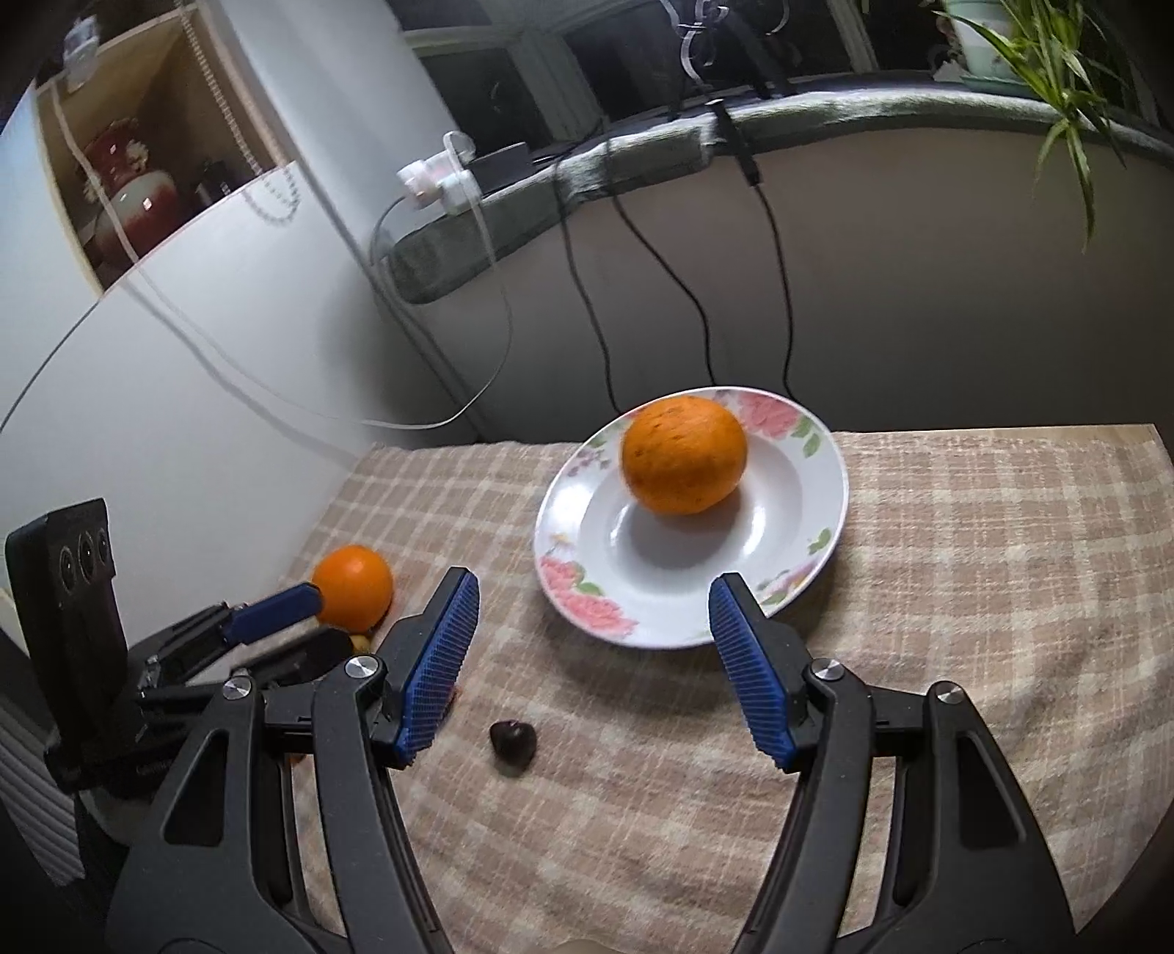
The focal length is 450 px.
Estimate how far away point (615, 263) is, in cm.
37.8
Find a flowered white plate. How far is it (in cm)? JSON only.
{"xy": [629, 574], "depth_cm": 24.7}
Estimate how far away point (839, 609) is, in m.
0.187
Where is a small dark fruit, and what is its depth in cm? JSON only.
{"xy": [515, 740], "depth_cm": 19.0}
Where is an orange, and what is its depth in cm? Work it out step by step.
Location: (682, 455)
Endpoints: (621, 454), (747, 454)
Size in the image = 747 - 621 = 126 px
True size ≈ 6.7 cm
Depth = focal length × true size / size in the image = 450 × 6.7 / 126 = 23.9 cm
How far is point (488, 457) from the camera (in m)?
0.399
